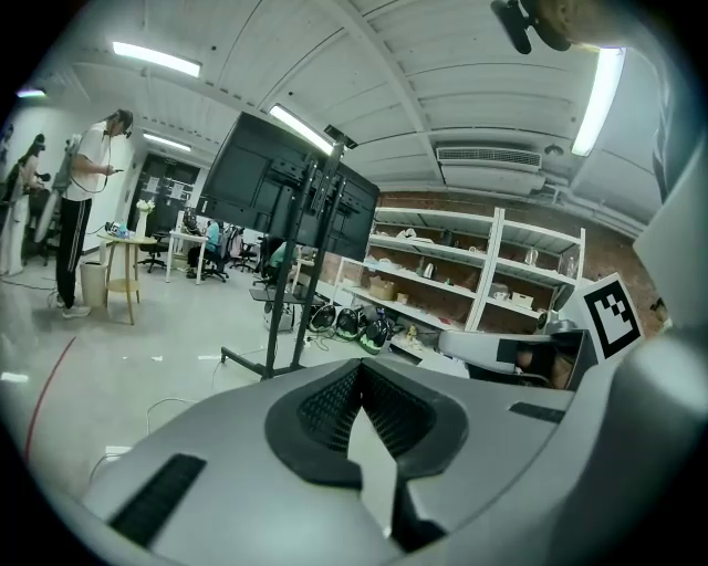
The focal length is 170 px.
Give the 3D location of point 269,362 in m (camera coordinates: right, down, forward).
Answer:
(-0.569, 0.537, 0.950)

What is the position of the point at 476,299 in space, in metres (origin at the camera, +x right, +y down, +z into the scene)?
(1.246, 0.203, 1.528)

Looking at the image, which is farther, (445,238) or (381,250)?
(381,250)

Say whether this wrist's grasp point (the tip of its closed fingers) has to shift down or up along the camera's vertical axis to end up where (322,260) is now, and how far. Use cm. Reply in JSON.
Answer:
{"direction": "up", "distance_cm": 17.8}

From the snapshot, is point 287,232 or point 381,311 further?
point 381,311

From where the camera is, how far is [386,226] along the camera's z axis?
301.7 cm

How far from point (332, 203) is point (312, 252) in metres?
3.021

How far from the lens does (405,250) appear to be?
2711 millimetres

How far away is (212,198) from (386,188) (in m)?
3.039

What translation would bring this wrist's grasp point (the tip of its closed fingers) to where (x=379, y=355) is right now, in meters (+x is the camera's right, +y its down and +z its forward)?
(0.273, 0.874, 1.817)

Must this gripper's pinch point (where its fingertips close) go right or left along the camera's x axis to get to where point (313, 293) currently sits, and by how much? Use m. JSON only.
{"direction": "left", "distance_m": 0.291}

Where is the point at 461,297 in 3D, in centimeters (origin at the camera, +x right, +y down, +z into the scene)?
(150.0, 26.2, 215.9)

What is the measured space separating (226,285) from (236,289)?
0.718 feet

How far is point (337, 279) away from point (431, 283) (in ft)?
4.794

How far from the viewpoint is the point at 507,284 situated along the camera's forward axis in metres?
1.801

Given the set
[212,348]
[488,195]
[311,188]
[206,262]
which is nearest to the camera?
[311,188]

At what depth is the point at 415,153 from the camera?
2.160m

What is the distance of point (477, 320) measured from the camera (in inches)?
59.01

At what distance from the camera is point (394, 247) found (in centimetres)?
278.8

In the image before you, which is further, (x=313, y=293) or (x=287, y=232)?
(x=313, y=293)

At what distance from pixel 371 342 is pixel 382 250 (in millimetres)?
1723

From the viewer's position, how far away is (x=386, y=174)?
300.3 cm

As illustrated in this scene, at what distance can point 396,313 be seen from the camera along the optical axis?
2.554 metres

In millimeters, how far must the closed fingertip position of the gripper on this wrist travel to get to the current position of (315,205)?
1040

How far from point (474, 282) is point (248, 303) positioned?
329.7cm

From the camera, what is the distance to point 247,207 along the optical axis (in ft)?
2.585

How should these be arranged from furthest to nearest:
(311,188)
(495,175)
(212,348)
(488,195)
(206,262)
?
(206,262), (488,195), (495,175), (212,348), (311,188)
